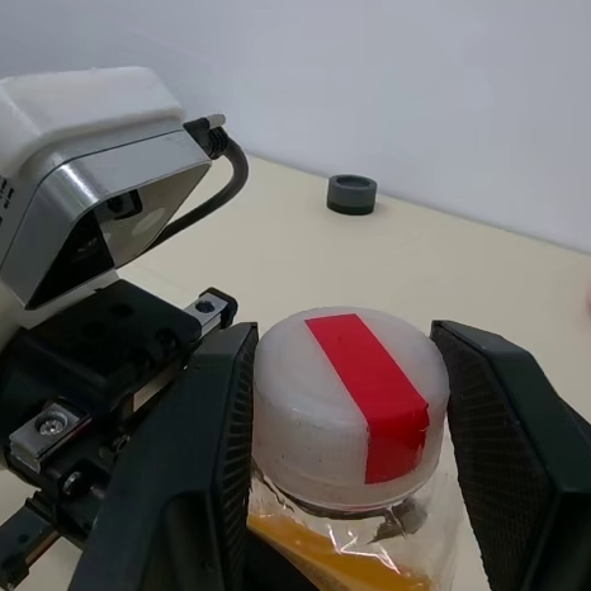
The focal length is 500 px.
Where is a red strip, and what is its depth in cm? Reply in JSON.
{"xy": [383, 392], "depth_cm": 8.3}
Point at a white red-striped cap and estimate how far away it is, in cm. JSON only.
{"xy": [353, 388], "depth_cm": 8.4}
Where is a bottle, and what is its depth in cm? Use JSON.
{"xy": [353, 499], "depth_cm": 8.7}
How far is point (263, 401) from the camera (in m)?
0.09
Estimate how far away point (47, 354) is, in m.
0.13
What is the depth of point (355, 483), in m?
0.09
